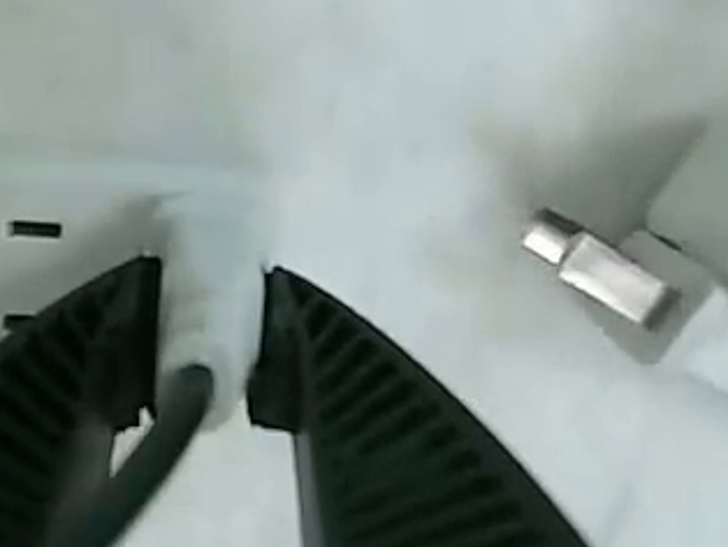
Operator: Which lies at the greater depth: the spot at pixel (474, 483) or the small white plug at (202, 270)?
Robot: small white plug at (202, 270)
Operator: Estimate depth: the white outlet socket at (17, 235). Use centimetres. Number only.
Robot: 14.1
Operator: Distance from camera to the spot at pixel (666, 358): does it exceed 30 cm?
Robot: Nope.
